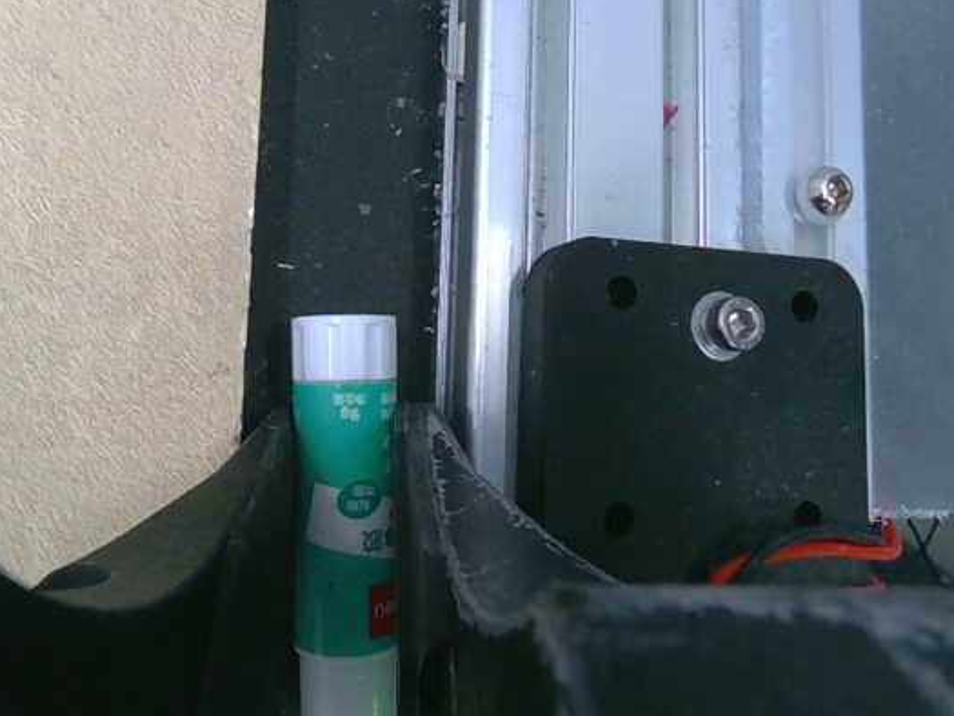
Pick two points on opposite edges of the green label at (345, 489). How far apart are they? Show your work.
Real size ≈ 4.7 cm
Edges: (345, 384), (347, 657)
Size in pixels = sqrt((347 - 345)^2 + (657 - 384)^2) = 273 px
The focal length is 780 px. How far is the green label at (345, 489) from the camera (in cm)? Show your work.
Depth = focal length * real size / size in pixels = 780 * 4.7 / 273 = 13.4 cm
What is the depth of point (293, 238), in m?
0.141
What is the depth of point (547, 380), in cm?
13.3
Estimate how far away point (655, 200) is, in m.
0.154
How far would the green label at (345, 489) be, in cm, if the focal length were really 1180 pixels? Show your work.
Depth = focal length * real size / size in pixels = 1180 * 4.7 / 273 = 20.3 cm
